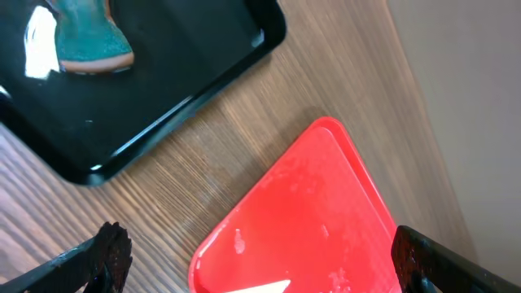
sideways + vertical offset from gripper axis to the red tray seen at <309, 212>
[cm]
right: 7.1 cm and down: 18.3 cm
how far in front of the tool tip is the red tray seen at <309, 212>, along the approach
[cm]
23.4 cm
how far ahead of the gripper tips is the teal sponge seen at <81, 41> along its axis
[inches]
5.9 in
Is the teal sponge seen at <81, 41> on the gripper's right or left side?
left
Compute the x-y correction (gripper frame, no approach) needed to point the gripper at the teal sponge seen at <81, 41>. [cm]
left: 14.0 cm and up: 5.7 cm
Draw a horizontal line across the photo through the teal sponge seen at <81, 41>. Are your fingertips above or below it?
below
